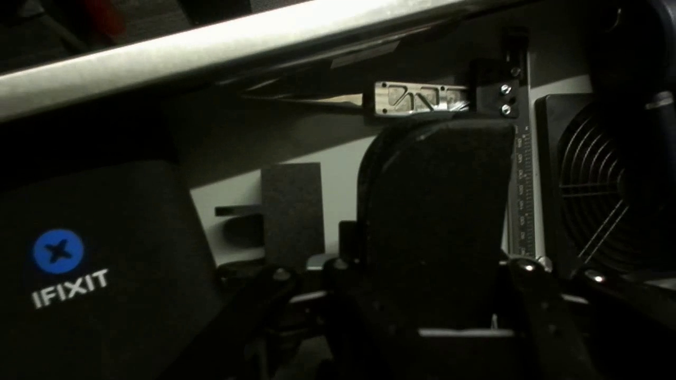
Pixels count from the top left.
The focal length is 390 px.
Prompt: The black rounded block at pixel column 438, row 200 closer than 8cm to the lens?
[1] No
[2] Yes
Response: [1]

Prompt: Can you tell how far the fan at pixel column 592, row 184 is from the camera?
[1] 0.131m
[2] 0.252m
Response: [2]

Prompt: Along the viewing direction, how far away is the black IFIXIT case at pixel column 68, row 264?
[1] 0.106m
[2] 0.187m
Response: [2]

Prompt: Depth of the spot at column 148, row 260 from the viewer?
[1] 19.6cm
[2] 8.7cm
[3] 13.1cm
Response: [1]

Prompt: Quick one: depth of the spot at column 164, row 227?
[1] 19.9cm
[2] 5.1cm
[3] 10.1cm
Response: [1]

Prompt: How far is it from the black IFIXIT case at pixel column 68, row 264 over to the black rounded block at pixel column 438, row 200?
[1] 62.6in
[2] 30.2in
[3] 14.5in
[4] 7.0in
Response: [4]

